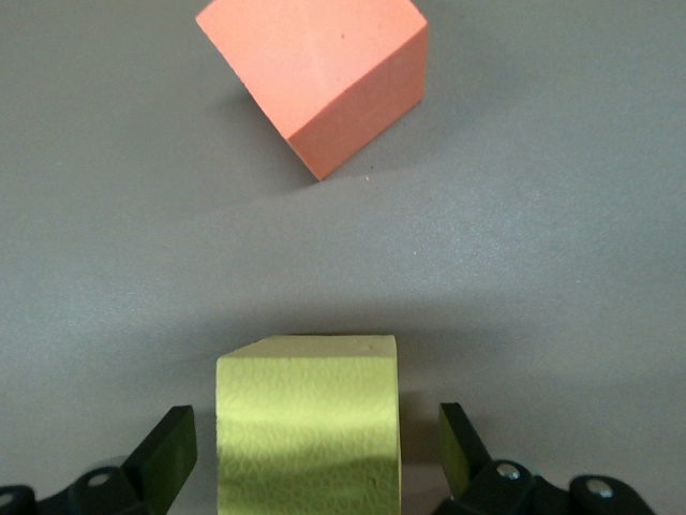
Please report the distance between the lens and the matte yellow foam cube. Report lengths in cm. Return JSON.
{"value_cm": 13.0}

